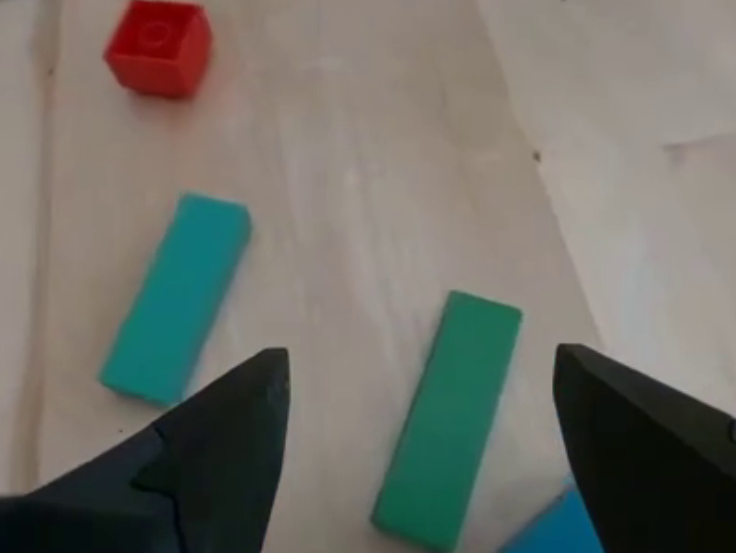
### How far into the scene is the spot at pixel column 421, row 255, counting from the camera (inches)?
Approx. 8.4 inches

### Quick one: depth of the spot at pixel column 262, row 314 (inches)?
Approx. 8.2 inches

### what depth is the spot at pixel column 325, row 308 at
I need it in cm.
Approx. 20.7 centimetres

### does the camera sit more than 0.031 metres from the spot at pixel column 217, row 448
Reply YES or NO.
YES

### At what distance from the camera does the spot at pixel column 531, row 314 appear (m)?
Approx. 0.202 metres

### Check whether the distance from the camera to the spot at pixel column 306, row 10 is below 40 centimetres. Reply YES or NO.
YES

